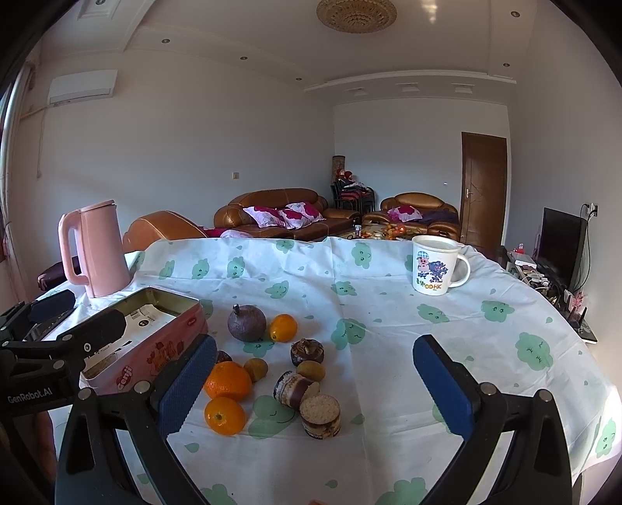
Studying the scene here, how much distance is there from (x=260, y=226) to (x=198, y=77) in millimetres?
2163

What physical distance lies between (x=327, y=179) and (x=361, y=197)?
2.917ft

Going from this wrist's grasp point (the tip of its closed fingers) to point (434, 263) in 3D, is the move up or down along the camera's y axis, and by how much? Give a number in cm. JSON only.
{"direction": "up", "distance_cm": 4.5}

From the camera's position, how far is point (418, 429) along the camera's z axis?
0.162 metres

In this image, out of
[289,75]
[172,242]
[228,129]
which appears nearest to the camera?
[172,242]

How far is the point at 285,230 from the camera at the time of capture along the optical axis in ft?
8.589

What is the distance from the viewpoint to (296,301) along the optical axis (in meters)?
0.404

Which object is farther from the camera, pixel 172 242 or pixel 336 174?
pixel 336 174

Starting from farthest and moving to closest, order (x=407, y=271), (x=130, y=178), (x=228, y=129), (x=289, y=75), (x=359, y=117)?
(x=359, y=117) → (x=289, y=75) → (x=228, y=129) → (x=130, y=178) → (x=407, y=271)

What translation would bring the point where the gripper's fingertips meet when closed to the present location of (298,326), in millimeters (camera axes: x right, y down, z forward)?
(-24, 47, 206)

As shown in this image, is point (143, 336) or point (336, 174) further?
point (336, 174)

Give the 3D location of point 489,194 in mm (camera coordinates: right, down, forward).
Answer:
(3055, -1287, 3199)

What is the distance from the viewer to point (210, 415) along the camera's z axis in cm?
15.9

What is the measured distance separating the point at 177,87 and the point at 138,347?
120.91 inches

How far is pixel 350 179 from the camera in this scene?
4.369 meters

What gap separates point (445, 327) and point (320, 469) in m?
0.267

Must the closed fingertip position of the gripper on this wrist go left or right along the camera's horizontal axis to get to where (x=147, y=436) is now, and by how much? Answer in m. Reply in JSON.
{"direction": "left", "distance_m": 0.046}

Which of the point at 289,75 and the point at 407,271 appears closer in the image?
the point at 407,271

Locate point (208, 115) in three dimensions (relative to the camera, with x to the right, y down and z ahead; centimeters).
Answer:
(-131.2, -188.6, 231.3)

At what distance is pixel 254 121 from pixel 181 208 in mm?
1659

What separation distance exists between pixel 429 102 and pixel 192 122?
13.003ft

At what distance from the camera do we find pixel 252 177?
3120 millimetres

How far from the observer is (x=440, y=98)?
121.65 inches

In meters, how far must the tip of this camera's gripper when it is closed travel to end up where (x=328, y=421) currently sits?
0.087

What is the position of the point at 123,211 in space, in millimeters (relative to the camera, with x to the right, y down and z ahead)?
(-1926, -573, 1797)

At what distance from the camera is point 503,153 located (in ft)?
9.195

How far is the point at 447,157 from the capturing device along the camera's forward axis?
3.424 meters
